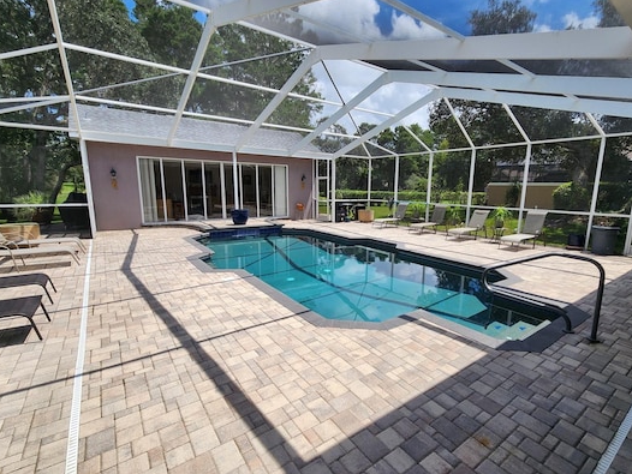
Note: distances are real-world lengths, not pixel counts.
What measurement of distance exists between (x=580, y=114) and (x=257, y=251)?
9.61 m

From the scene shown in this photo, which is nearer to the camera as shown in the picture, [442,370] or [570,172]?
[442,370]

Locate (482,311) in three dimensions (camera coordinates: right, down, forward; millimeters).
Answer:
(2970, 1326, 5628)

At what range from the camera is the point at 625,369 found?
305cm

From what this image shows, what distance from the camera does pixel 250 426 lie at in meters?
2.47

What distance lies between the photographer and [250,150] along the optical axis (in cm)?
1378

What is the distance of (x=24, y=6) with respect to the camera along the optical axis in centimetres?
598

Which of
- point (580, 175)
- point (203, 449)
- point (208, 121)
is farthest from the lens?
point (208, 121)

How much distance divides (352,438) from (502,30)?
18.0ft

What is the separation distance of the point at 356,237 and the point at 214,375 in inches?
332

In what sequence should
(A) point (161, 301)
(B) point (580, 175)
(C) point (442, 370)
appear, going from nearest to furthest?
(C) point (442, 370)
(A) point (161, 301)
(B) point (580, 175)

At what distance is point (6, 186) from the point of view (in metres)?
9.70

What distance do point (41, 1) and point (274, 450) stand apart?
25.3 ft

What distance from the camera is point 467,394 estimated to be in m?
2.72

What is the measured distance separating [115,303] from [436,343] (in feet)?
14.9

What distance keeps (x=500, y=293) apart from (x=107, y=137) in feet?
40.0

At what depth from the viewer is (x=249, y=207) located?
1564 centimetres

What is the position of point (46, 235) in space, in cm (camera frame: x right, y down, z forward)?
(-804, -2, 1060)

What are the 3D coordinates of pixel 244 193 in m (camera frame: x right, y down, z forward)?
(-3.15, -1.93, 15.31)

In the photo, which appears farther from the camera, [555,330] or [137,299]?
[137,299]

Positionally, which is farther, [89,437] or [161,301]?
[161,301]

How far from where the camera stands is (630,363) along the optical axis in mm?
3156

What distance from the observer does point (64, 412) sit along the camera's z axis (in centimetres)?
273
